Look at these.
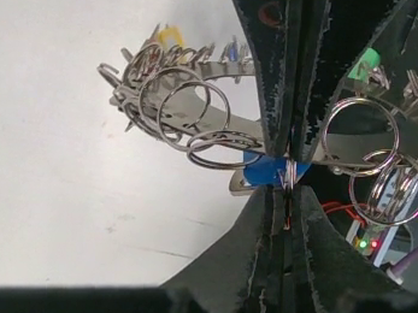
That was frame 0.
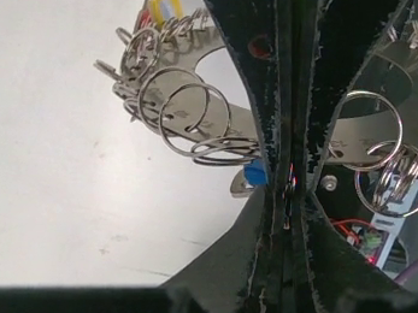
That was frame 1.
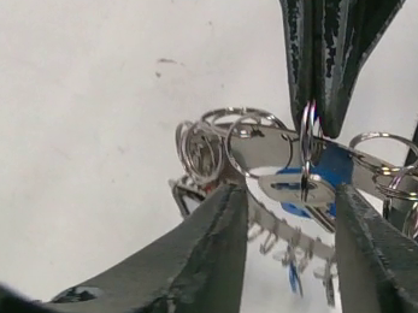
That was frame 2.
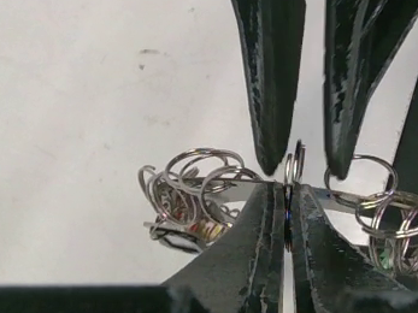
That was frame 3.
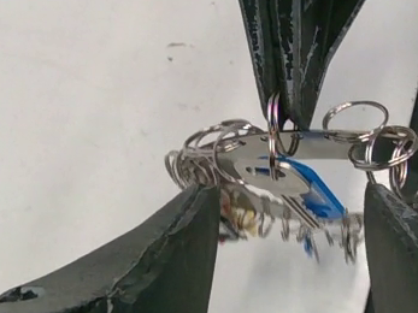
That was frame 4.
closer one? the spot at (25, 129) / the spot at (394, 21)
spot at (394, 21)
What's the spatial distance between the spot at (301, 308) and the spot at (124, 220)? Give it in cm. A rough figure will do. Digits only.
17
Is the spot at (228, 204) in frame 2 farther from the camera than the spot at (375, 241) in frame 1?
No.
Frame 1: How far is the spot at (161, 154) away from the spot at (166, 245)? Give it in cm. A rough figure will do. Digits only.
9
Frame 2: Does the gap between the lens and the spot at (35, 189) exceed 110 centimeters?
No.
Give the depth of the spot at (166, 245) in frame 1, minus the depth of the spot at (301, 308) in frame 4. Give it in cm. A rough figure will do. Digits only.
8
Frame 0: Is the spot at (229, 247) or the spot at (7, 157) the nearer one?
spot at (229, 247)
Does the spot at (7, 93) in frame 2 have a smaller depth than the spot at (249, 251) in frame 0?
No.
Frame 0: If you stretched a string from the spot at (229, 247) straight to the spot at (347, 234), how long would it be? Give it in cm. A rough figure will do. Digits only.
39
